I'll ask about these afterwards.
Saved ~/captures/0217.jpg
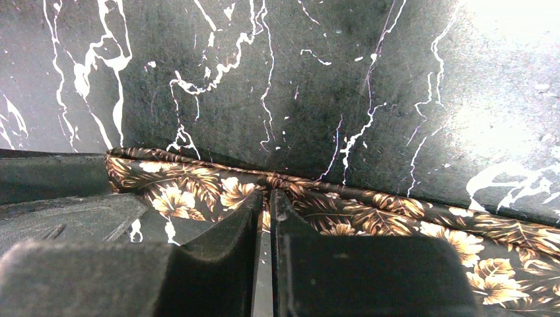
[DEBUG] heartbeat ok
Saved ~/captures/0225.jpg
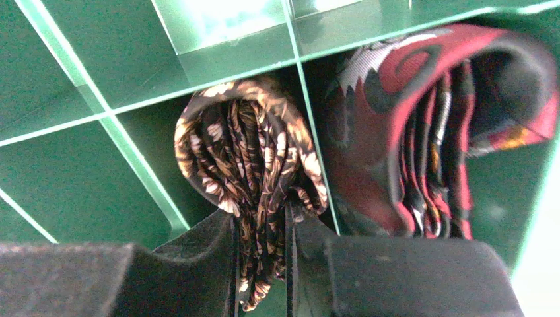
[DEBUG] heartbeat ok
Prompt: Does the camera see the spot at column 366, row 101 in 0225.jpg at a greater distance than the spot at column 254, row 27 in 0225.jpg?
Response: No

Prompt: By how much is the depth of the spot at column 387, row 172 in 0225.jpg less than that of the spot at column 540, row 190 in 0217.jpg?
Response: 2.9 cm

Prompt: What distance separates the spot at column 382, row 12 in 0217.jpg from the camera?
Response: 9.9 cm

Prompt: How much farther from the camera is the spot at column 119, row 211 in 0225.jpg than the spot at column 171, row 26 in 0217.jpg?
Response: 3.4 cm

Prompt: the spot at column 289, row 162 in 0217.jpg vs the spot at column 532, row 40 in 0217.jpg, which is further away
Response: The spot at column 289, row 162 in 0217.jpg

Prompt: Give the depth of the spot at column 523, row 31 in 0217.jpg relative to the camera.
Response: 8.8 cm

